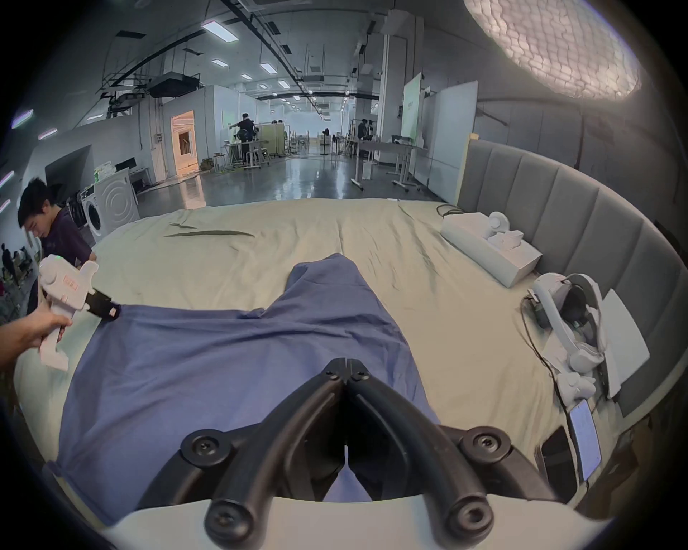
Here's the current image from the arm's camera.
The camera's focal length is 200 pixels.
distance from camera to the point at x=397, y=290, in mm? 385 millimetres
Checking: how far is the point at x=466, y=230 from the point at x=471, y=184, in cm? 43.4 centimetres
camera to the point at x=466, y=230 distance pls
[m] 0.503 metres
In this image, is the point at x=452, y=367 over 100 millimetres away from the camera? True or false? true
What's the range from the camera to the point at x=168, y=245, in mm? 493 millimetres
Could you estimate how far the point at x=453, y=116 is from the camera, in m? 1.962 metres
